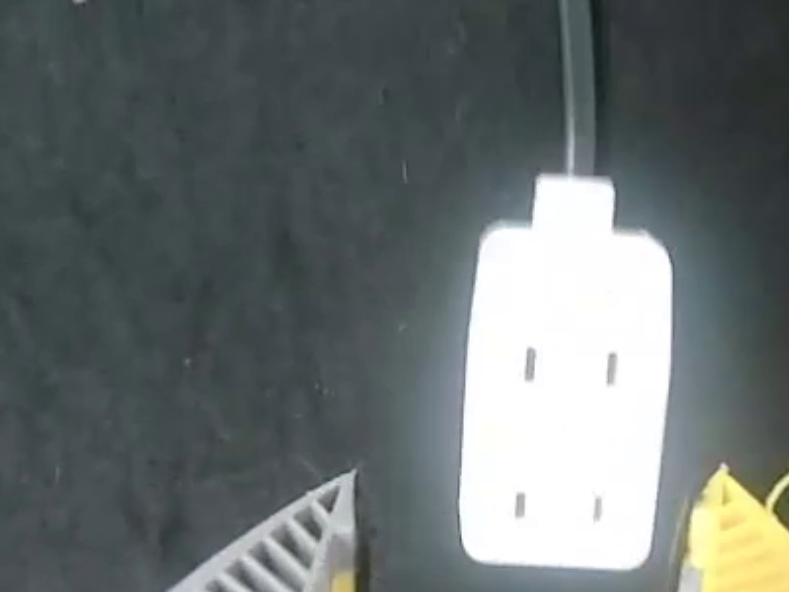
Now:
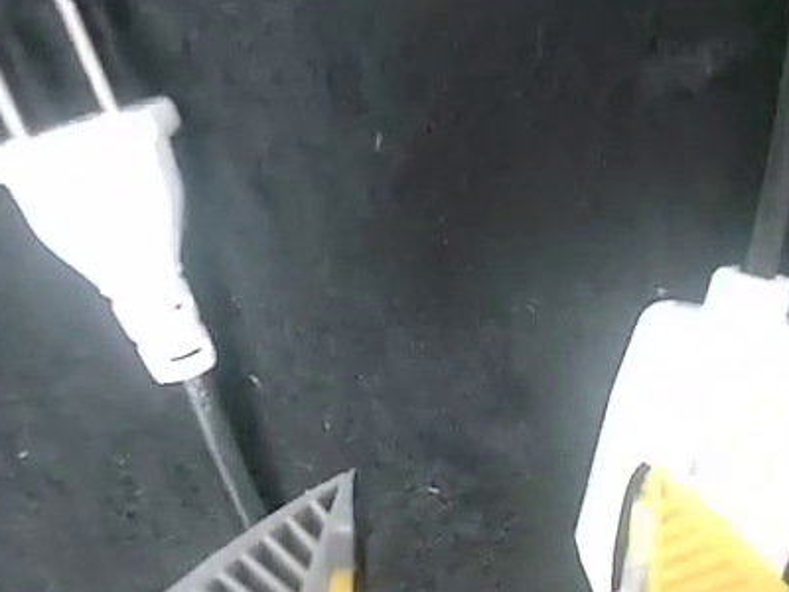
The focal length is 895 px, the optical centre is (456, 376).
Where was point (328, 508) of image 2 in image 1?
on the gripper
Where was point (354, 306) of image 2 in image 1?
out of view
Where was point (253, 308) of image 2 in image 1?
out of view
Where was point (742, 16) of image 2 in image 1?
out of view
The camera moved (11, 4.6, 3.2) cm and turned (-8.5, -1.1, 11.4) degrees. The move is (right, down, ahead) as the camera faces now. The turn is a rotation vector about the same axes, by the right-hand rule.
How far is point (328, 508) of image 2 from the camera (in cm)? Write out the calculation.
In image 1: it moves with the camera, so can't triangulate
Depth ≈ 12.0 cm
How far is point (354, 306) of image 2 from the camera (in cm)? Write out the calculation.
In image 1: out of view, so can't triangulate
Depth ≈ 14.0 cm
